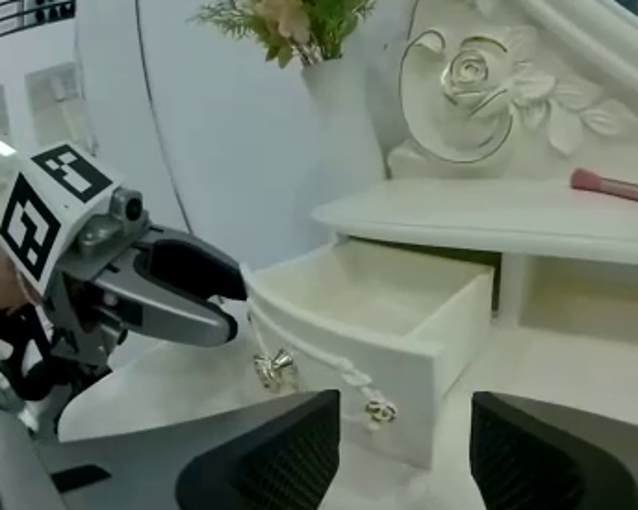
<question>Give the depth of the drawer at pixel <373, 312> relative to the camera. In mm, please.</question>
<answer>235 mm</answer>
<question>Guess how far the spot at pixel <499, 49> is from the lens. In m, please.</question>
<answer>0.163 m</answer>
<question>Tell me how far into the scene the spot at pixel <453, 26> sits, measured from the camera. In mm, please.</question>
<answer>192 mm</answer>
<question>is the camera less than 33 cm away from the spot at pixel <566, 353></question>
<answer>Yep</answer>
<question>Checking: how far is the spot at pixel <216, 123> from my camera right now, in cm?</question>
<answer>68.7 cm</answer>
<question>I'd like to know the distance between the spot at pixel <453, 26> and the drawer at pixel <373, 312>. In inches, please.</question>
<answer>10.7 in</answer>
